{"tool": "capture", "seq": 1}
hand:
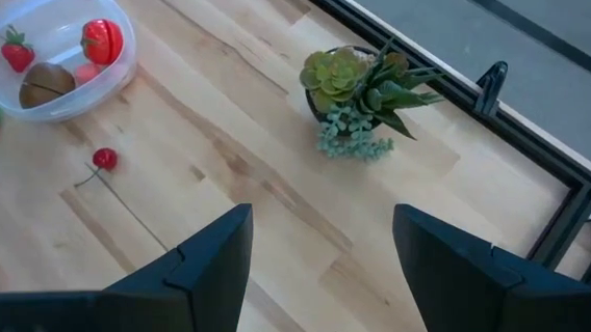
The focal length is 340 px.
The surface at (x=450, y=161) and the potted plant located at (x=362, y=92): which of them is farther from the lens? The surface at (x=450, y=161).
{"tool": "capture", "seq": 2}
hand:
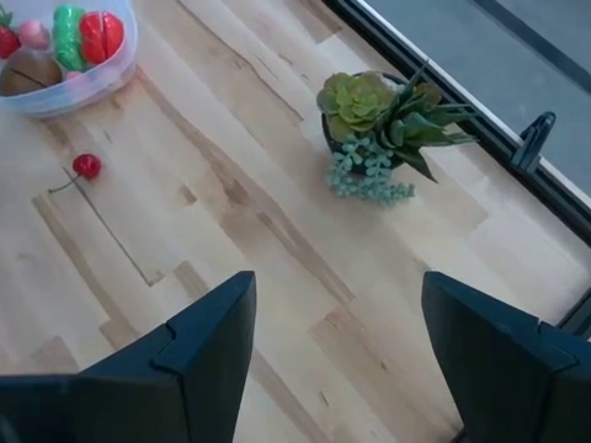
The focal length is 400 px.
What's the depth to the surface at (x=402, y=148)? About 35.0 centimetres.
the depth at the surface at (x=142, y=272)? About 39.1 centimetres.
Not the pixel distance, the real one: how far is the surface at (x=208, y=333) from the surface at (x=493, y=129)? About 43.2 centimetres.
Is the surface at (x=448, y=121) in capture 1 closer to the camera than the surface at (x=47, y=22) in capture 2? Yes.
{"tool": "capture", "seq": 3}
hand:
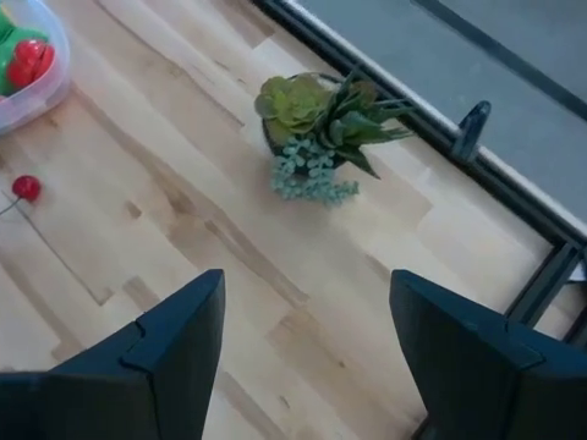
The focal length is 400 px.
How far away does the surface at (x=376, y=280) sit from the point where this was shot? About 39.3 centimetres.
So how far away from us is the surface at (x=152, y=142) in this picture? About 42.4 centimetres.
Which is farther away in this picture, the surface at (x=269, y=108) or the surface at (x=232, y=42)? The surface at (x=232, y=42).
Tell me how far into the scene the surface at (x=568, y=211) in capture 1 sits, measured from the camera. About 36.0 centimetres.
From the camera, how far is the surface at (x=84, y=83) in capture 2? About 40.4 centimetres.
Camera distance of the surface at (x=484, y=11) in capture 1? About 157.4 centimetres.
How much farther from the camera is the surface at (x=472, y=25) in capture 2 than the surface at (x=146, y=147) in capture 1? 122.0 centimetres.
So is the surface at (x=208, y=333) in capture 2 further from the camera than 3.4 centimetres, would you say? Yes.
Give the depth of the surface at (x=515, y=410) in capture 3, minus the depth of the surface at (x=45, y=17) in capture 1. -37.3 centimetres.
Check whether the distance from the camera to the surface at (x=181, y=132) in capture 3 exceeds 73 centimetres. No.
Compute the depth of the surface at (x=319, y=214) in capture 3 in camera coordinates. About 41.0 centimetres.
